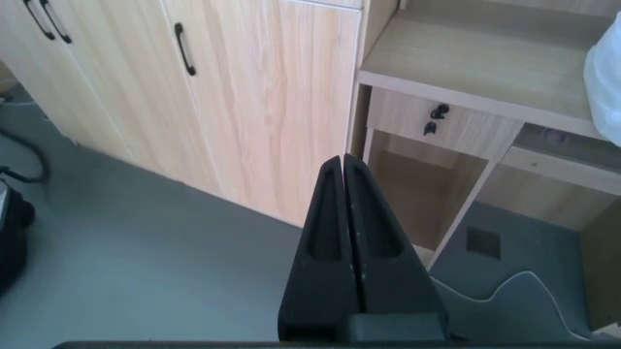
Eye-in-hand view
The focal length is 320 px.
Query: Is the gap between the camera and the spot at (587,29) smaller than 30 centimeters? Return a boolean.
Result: false
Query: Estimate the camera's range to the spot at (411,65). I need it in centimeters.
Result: Approximately 58 centimeters.
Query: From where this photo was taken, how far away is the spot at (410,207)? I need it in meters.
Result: It's roughly 0.98 meters from the lens.
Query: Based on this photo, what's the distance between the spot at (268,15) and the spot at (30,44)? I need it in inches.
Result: Estimated: 29 inches.
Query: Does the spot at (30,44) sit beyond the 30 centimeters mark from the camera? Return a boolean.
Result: true
